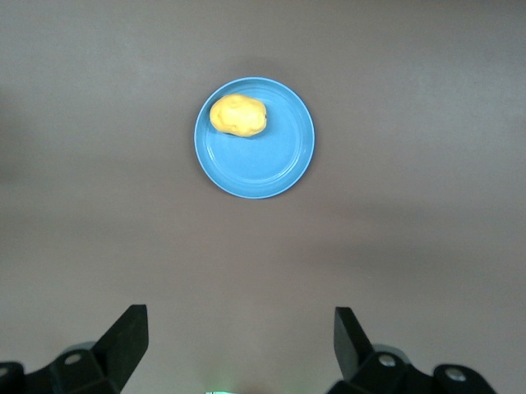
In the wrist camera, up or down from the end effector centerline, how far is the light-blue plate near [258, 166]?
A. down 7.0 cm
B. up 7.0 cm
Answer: B
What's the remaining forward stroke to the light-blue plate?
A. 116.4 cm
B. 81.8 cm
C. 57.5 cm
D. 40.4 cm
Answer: D
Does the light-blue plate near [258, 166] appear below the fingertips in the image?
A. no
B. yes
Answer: A
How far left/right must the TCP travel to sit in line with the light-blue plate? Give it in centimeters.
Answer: Right 0.3 cm.
